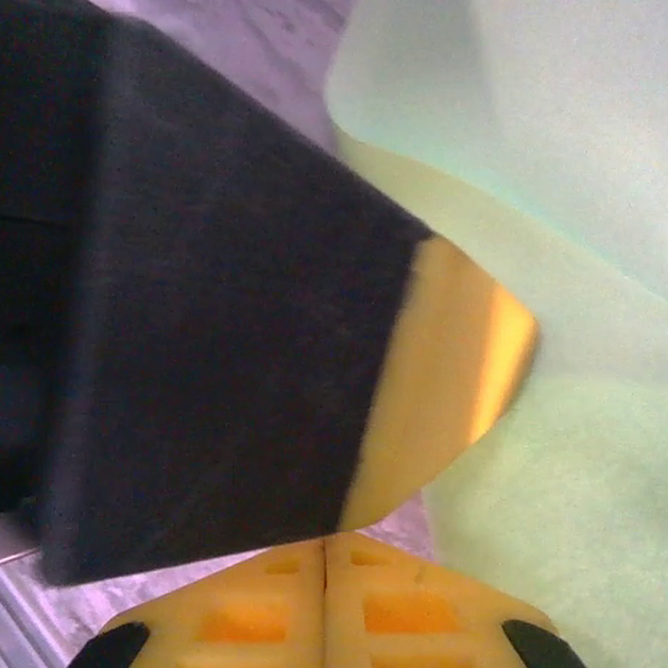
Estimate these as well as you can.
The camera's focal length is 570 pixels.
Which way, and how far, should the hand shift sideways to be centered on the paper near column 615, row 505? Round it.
0.04 m right
